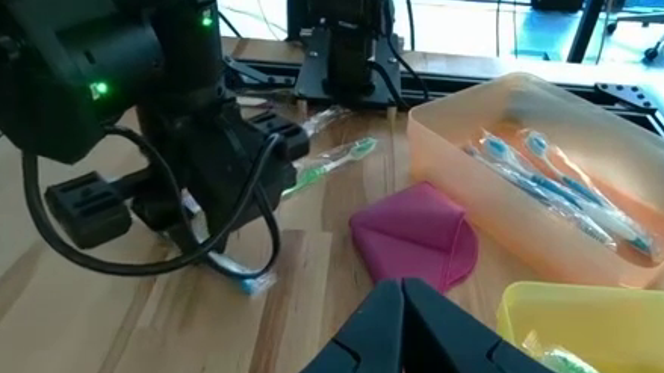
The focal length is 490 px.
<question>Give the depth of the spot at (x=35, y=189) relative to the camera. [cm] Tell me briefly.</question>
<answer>Somewhere near 29.3 centimetres.</answer>
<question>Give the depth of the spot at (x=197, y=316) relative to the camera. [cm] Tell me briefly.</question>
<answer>Somewhere near 35.7 centimetres.</answer>
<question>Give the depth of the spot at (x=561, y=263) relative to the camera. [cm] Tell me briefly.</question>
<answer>Somewhere near 37.4 centimetres.</answer>
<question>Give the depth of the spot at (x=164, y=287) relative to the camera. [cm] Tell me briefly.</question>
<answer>Somewhere near 37.7 centimetres.</answer>
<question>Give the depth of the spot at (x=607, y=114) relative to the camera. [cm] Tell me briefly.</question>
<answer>Somewhere near 51.4 centimetres.</answer>
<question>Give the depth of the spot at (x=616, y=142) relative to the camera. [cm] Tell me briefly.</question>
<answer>Somewhere near 50.0 centimetres.</answer>
